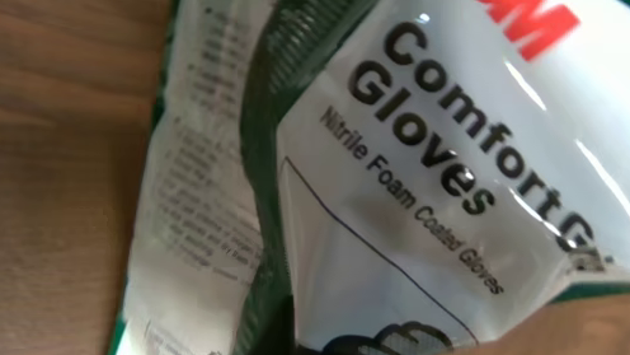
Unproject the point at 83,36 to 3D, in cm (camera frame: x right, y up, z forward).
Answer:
(-11.6, 7.1, 20.6)

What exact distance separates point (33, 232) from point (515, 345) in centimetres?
36.6

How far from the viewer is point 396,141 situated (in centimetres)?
6.0

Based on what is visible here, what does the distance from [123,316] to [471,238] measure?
17.5 cm

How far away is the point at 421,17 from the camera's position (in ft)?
0.184

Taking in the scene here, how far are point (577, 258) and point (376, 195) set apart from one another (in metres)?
0.031

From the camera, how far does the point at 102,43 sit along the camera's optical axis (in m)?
0.210

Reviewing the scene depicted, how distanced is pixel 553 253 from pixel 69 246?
0.196m

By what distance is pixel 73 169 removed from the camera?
19.5 centimetres

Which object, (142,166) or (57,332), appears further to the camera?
(142,166)

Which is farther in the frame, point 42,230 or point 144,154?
point 144,154

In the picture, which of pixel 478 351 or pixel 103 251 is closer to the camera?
pixel 103 251

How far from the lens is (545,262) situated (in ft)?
0.197

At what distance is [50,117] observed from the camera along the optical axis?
0.632 ft

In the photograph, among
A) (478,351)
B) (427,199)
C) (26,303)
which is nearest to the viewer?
(427,199)

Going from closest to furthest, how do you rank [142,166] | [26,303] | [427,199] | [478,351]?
[427,199] < [26,303] < [142,166] < [478,351]

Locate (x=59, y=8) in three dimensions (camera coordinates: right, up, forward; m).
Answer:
(-0.126, 0.083, 0.202)

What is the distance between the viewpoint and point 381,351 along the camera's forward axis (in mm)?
65

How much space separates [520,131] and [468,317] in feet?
0.097

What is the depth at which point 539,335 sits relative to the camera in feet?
1.243

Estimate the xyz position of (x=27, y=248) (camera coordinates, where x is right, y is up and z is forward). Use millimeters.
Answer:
(-125, -31, 180)

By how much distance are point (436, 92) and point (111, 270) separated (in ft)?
0.618

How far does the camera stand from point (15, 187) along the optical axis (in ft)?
0.595
